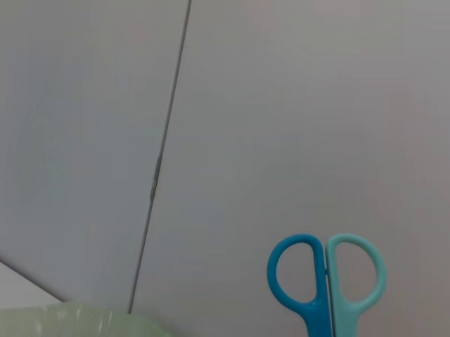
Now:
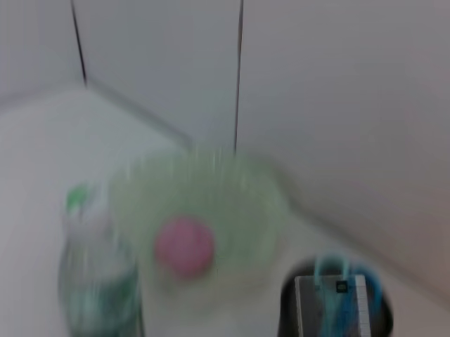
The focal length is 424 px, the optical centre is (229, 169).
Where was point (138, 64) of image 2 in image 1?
[27, 148]
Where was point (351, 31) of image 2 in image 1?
[298, 128]
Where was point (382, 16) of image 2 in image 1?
[334, 114]
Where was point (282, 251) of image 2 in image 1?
out of view
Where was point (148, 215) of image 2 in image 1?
out of view
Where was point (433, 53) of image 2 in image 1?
[390, 157]
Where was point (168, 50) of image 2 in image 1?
[72, 134]
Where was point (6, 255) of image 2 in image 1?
out of view
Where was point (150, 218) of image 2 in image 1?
out of view
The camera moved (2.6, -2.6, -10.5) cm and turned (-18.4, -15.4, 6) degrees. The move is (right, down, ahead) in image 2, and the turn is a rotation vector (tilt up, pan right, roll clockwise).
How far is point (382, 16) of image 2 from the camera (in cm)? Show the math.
Same point in image 1: (334, 114)
Lens distortion: small
Corrected for the turn = (334, 114) rotated by (18.4, 15.4, -6) degrees = (472, -74)
Disparity in x = 472 - 382 = 90 px
Pixels from centre = 472 - 229 = 243 px
Depth = (focal length · move right - pixels from centre · move ahead) / disparity = (424 · 2.6 - 243 · (-10.5)) / 90 = (1102.4 - (-2551.5)) / 90 = 3653.9 / 90 = 40.6 cm
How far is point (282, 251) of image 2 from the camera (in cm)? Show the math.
Same point in image 1: out of view, so can't triangulate
Depth by eye ≈ 55.4 cm
